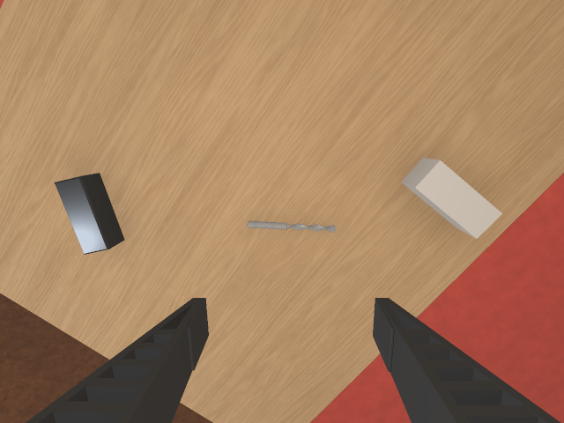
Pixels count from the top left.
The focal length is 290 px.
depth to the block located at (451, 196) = 266 mm
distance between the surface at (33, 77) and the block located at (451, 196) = 420 mm
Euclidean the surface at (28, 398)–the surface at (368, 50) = 700 mm
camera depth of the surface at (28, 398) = 472 mm
